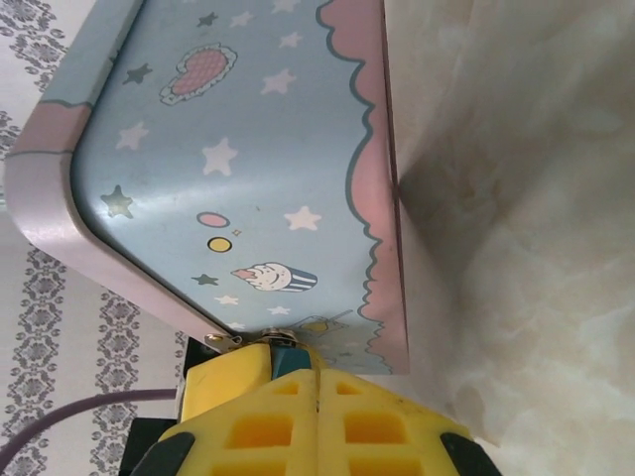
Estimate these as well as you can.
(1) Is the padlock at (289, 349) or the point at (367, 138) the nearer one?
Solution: The point at (367, 138).
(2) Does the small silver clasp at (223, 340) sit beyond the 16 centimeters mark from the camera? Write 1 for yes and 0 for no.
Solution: 0
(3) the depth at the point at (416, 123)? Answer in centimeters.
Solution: 22 centimeters.
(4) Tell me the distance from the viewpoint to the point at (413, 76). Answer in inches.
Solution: 9 inches.
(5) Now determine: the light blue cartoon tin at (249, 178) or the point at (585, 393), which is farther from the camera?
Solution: The point at (585, 393).
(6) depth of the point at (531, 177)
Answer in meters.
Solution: 0.14 meters.
